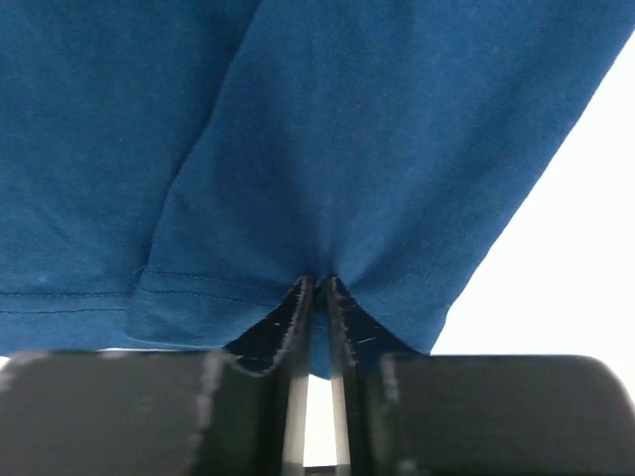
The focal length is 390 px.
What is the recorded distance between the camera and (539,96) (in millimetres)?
136

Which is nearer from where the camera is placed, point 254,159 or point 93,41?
point 93,41

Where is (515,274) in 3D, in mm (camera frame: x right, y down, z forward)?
(93, 17, 178)

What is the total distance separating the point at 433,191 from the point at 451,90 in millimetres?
37

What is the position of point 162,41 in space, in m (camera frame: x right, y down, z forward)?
(-0.043, -0.055, 0.108)

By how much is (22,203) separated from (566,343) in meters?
0.254

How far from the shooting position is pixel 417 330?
179mm

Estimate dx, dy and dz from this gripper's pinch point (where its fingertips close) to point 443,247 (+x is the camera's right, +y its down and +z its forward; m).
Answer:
(0.054, -0.013, 0.009)

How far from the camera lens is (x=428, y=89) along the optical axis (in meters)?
0.131

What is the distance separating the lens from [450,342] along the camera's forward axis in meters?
0.193

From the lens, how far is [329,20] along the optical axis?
0.113 metres

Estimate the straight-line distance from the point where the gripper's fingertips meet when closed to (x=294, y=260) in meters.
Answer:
0.011

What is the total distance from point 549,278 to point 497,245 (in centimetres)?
3.9

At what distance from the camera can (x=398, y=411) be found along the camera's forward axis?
0.036 metres

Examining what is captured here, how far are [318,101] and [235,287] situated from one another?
0.248 feet

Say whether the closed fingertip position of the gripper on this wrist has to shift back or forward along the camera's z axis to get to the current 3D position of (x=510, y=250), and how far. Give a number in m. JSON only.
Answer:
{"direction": "forward", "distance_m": 0.022}

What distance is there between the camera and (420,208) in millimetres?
152

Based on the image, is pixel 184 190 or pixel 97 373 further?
pixel 184 190

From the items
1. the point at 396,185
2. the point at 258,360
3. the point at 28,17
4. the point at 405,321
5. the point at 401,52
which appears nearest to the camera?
the point at 258,360

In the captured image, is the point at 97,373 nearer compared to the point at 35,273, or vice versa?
the point at 97,373

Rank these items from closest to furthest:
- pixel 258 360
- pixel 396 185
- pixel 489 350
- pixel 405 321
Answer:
pixel 258 360 → pixel 396 185 → pixel 405 321 → pixel 489 350

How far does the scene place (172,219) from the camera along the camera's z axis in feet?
0.442

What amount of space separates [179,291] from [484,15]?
0.141m

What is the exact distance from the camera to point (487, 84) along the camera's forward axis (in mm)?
133

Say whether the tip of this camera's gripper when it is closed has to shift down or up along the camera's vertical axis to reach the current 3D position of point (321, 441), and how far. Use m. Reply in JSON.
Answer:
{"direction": "down", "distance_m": 0.099}

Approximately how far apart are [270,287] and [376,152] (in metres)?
0.066

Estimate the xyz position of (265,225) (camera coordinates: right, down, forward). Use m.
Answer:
(-0.019, -0.005, 0.143)
